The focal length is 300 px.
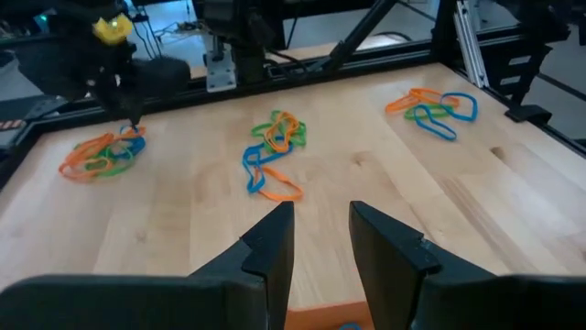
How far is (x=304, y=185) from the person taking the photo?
354 mm

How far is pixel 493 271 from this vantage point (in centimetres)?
25.8

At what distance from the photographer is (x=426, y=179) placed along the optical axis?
0.346 metres

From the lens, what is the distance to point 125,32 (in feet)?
1.037

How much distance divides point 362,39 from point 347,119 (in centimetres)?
15.9

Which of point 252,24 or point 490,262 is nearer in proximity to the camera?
point 490,262

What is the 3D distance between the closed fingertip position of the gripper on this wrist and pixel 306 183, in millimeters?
247

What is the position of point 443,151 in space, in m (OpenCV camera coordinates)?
(0.190, -0.021, 0.379)

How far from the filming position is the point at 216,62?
0.576 meters

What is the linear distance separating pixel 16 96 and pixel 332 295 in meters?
3.282

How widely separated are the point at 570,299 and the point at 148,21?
1.028 metres

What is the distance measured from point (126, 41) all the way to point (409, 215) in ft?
1.192

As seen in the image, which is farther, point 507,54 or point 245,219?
point 507,54

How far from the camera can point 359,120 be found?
44.4 centimetres

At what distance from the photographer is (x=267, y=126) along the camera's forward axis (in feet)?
1.461

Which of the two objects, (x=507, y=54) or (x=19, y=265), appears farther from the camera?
(x=507, y=54)

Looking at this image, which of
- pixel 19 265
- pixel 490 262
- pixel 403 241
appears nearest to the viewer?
pixel 403 241

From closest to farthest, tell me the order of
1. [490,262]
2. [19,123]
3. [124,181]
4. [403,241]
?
[403,241]
[490,262]
[124,181]
[19,123]

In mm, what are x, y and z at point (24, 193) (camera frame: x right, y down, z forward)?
(-351, 34, 379)

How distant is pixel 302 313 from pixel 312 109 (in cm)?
33.4

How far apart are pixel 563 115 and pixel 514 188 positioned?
1998mm

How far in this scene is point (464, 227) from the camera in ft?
0.964

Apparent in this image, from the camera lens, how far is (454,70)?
540mm

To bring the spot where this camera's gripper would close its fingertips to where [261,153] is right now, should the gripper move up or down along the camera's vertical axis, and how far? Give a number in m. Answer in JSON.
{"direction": "up", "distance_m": 0.038}

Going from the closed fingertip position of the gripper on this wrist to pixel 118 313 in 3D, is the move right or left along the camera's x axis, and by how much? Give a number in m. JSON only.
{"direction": "left", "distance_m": 0.032}

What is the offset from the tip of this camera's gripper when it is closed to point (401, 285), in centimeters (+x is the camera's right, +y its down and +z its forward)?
(1.4, 0.8, -4.3)

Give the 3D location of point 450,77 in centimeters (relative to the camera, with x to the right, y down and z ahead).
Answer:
(27.3, -15.9, 52.0)
